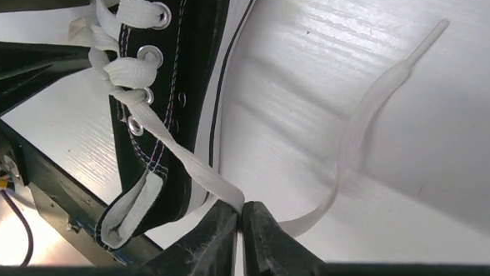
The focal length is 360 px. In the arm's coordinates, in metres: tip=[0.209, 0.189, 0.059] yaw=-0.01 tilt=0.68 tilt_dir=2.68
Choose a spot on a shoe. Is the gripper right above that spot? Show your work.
Shoe: at (181, 2)
Where the gripper would land: (295, 153)
Error right in the picture: about -0.033 m
Error up in the picture: about 0.073 m
Picture right, in the arm's axes = (cos(yaw), sin(yaw)) = (cos(-0.01), sin(-0.01)) = (1.000, -0.010)
Picture up, in the arm's axes = (-sin(yaw), cos(yaw)) = (0.010, 1.000)
Move = error right * picture right + error up * picture up = -0.033 * (1.000, -0.010) + 0.073 * (0.010, 1.000) = (-0.032, 0.073) m
Goal = tip + move = (0.209, 0.189) + (-0.032, 0.073) = (0.177, 0.262) m
Distance to move = sqrt((-0.032)^2 + 0.073^2) = 0.080 m
Lined up (within 0.02 m)? 0.080 >= 0.02, so no
